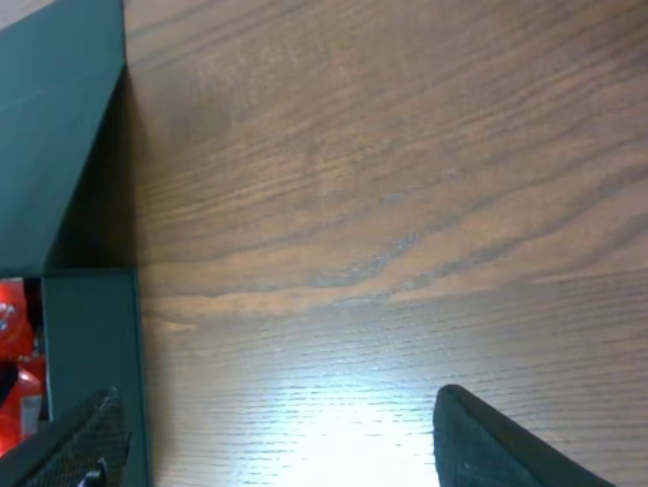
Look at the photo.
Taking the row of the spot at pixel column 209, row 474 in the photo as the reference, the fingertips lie above it.
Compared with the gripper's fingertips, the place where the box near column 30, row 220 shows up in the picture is higher.
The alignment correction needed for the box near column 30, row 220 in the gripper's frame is 0.17 m left and 0.04 m down.
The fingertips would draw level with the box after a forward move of 0.23 m.
